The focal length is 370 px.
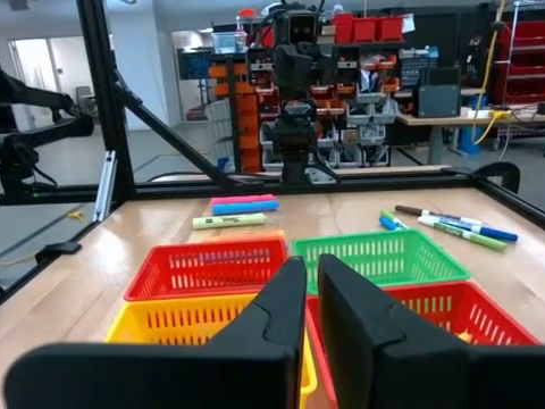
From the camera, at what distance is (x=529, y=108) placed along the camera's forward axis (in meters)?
2.097

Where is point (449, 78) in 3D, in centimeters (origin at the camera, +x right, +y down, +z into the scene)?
(96.6, -68.6, 203.7)

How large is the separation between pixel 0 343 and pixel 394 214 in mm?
565

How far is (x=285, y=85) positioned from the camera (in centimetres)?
59.5

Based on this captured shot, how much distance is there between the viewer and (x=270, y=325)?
0.065 meters

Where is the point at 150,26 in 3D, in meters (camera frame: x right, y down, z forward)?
(-1.411, -2.053, 4.282)

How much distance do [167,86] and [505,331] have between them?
4.653 meters

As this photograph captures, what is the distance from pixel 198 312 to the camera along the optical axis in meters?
0.328

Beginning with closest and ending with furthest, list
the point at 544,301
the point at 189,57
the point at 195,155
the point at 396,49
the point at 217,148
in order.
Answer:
1. the point at 544,301
2. the point at 195,155
3. the point at 396,49
4. the point at 217,148
5. the point at 189,57

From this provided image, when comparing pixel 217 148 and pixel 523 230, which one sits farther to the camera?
pixel 217 148

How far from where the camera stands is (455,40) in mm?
3255

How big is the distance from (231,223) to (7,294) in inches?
12.57

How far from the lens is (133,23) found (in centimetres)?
427.6

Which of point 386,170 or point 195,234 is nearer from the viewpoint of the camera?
point 195,234

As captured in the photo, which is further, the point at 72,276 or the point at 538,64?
the point at 538,64

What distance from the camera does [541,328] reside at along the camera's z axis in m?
0.351

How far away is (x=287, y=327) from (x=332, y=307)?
0.96 inches

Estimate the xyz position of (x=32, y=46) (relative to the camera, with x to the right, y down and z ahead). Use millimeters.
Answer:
(-2815, -1857, 4313)

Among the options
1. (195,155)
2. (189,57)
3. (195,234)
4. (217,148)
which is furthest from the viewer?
(189,57)

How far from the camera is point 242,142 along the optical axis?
8.781 feet

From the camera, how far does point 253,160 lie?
8.796 feet

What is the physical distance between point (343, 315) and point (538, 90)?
13.507 feet

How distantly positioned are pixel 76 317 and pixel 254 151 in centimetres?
231.4
